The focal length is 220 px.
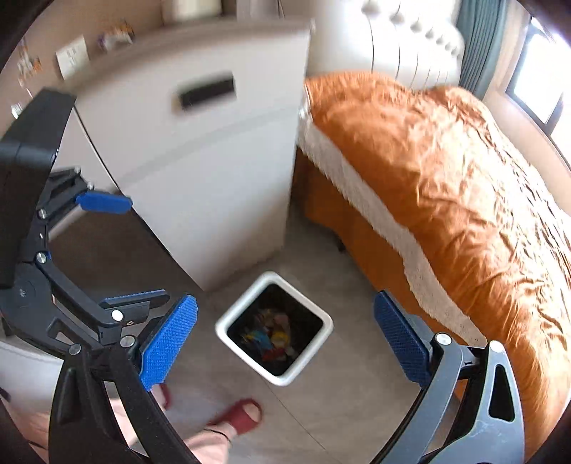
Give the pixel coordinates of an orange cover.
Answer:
(446,171)

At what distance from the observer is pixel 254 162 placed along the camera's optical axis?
391 mm

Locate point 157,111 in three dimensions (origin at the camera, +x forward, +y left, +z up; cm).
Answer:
(20.1, 15.4, 14.8)

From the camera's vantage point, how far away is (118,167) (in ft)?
0.711

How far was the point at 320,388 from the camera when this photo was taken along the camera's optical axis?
62.4 cm

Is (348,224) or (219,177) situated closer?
(219,177)

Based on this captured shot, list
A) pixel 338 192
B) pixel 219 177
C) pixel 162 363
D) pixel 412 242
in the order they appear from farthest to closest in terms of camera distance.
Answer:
pixel 338 192 > pixel 412 242 > pixel 219 177 > pixel 162 363

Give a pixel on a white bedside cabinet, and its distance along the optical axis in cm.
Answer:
(199, 171), 32.5 cm

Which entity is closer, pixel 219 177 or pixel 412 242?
pixel 219 177

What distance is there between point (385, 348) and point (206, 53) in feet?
3.174

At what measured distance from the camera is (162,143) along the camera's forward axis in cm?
24.1

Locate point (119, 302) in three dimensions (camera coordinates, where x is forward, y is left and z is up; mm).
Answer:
(97, 98, -40)

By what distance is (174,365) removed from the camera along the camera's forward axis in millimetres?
623

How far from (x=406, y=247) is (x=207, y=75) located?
0.518 m

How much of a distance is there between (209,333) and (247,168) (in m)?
0.610

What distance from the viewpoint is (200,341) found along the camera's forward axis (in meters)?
0.684

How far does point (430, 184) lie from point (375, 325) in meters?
0.575

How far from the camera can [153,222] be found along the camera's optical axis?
331 millimetres

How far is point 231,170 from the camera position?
370 mm
